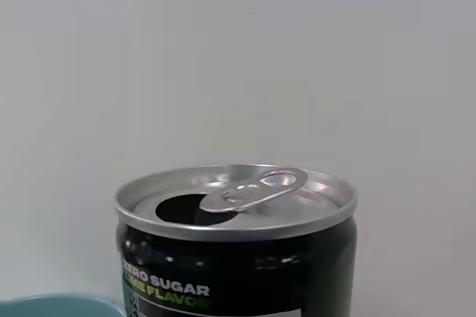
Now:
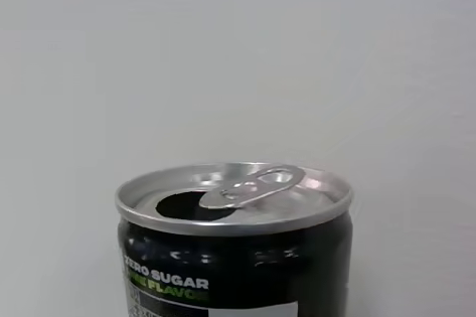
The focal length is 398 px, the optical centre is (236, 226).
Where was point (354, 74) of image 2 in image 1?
[90, 61]
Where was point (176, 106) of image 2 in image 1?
[14, 88]
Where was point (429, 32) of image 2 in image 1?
[117, 35]
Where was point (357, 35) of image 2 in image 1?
[87, 39]
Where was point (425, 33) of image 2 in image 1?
[115, 35]
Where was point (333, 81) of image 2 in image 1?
[82, 66]
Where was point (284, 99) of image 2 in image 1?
[62, 79]
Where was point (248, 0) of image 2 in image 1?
[37, 22]
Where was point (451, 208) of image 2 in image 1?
[147, 138]
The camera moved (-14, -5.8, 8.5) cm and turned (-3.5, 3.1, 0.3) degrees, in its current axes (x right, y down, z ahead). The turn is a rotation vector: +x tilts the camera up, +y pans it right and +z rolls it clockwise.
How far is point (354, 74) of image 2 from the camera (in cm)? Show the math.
Match in image 1: (90, 61)
Lens distortion: small
Corrected for the turn = (90, 61) rotated by (3.5, -3.1, -0.3) degrees = (60, 29)
Disparity in x = 60 − 354 = -294 px
Pixels from centre = 60 − 236 = -176 px
Depth = (focal length × move right − pixels from centre × move ahead) / disparity = (398 × (-14) − (-176) × 8.5) / (-294) = (-5572 − (-1496)) / (-294) = -4076 / (-294) = 13.9 cm
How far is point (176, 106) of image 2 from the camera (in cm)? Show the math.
Match in image 1: (14, 88)
Lens distortion: small
Corrected for the turn = (14, 88) rotated by (3.5, -3.1, -0.3) degrees = (-22, 56)
Disparity in x = -22 − 176 = -198 px
Pixels from centre = -22 − 236 = -258 px
Depth = (focal length × move right − pixels from centre × move ahead) / disparity = (398 × (-14) − (-258) × 8.5) / (-198) = (-5572 − (-2193)) / (-198) = -3379 / (-198) = 17.1 cm
